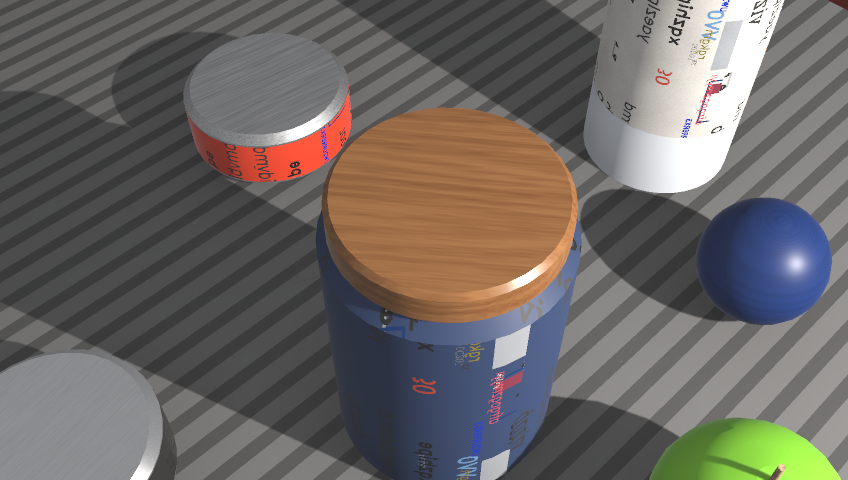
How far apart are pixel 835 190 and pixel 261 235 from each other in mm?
294

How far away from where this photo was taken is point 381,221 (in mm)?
283

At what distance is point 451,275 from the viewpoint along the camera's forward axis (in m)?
0.27

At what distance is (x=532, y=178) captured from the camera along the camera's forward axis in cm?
29.4

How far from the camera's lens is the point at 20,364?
36.8cm

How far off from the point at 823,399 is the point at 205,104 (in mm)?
321

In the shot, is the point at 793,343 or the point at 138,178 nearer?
the point at 793,343

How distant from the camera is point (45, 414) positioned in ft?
1.16

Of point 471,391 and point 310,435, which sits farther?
point 310,435

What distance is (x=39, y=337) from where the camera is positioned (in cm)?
41.7

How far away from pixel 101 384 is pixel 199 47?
0.813ft

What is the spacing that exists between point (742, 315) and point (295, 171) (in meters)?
0.23

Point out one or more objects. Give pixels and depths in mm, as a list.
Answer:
- can (268, 107): 460 mm
- ball (763, 261): 381 mm

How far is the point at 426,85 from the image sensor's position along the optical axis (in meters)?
0.52

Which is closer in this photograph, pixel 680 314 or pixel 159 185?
pixel 680 314

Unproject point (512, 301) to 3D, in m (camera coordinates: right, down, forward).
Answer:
(0.026, 0.018, 0.274)

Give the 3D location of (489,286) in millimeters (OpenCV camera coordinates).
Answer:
(19, 14, 268)

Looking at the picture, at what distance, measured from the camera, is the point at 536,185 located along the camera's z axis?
292mm
